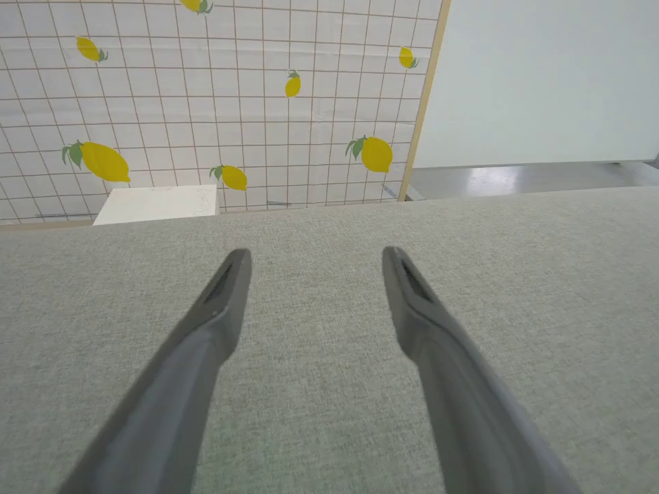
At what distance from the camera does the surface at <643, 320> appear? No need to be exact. 20 cm or so.
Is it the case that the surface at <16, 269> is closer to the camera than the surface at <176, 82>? Yes.
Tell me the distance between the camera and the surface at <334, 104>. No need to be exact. That's 71 cm.
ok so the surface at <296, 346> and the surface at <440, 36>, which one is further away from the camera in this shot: The more distant is the surface at <440, 36>.
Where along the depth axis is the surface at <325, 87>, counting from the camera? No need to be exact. 69 cm or so.
